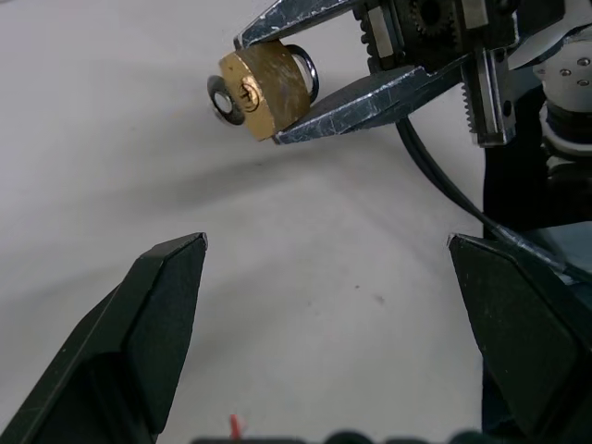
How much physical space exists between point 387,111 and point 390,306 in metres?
0.158

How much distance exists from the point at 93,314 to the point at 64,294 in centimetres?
10.2

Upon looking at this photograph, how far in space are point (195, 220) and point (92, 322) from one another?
137 mm

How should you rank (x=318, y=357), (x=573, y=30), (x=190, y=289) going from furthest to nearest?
(x=318, y=357) → (x=573, y=30) → (x=190, y=289)

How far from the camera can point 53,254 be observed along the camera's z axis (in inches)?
6.04

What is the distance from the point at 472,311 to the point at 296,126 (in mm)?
74

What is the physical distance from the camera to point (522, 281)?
0.073 m

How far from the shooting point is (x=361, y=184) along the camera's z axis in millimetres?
291

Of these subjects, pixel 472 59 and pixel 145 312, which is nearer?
pixel 145 312

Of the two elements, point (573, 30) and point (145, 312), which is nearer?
point (145, 312)

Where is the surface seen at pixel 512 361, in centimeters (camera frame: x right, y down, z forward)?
(4.5, 2.9, 7.5)

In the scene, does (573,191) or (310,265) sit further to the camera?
(573,191)

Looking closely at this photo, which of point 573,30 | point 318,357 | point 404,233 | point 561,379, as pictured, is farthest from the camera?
point 404,233

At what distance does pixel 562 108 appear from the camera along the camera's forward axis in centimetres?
24.9

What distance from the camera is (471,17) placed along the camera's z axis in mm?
111

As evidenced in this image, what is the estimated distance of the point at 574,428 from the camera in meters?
0.061

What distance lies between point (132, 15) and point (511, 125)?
0.243m

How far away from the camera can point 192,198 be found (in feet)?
0.668

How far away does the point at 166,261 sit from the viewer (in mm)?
79

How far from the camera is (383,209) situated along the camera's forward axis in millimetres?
292

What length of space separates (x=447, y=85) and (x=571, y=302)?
0.295 feet

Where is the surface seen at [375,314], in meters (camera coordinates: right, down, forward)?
(0.051, 0.059, 0.235)

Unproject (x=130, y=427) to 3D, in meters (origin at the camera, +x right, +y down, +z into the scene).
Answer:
(-0.030, 0.037, 0.064)
